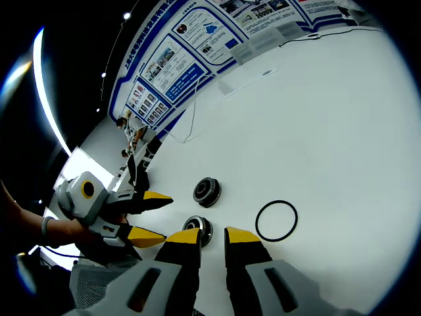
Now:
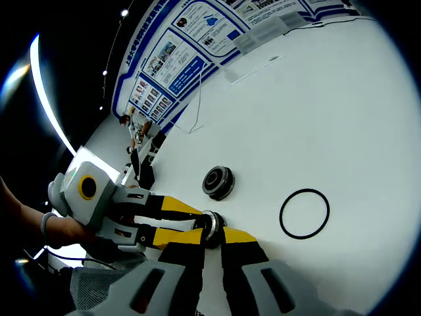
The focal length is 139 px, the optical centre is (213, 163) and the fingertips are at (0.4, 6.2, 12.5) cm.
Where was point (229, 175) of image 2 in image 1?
[216, 186]
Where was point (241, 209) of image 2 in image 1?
[226, 214]
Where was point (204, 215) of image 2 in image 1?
[194, 219]
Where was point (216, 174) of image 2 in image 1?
[205, 185]
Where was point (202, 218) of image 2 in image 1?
[192, 221]
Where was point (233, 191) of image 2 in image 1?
[219, 199]
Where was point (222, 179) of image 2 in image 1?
[210, 189]
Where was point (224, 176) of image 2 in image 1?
[212, 186]
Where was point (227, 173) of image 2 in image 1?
[214, 184]
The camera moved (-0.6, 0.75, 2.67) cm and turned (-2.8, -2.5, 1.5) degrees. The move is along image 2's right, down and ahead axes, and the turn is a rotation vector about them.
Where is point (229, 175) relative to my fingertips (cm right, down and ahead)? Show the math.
Match in image 1: (216, 186)
Lens distortion: small
Corrected for the turn = (216, 186) rotated by (2.8, 2.5, -1.5) degrees = (223, 179)
Disparity in x = 223 - 229 = -6 px, too small to triangulate
Depth: about 17.0 cm
Right of the camera = (x - centre x) * depth / focal length = (229 - 213) * 17.0 / 139 = 2.0 cm
Down from the camera = (y - centre y) * depth / focal length = (175 - 163) * 17.0 / 139 = 1.5 cm
From the fingertips = (right, down, depth) - fingertips = (2.0, 1.5, 17.0) - (0.4, 6.2, 12.5) = (1.6, -4.7, 4.5) cm
If I closed now, would that point be between the fingertips? no
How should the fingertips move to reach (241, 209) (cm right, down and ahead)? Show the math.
Match in image 1: (226, 214)
Lens distortion: small
Corrected for the turn = (226, 214) rotated by (2.8, 2.5, -1.5) degrees = (233, 206)
Disparity in x = 233 - 241 = -8 px, too small to triangulate
Depth: about 14.2 cm
Right of the camera: about 3.1 cm
Down from the camera: about 5.0 cm
From the fingertips = (right, down, depth) - fingertips = (3.1, 5.0, 14.2) - (0.4, 6.2, 12.5) = (2.7, -1.2, 1.7) cm
If I closed now, would that point be between the fingertips? no
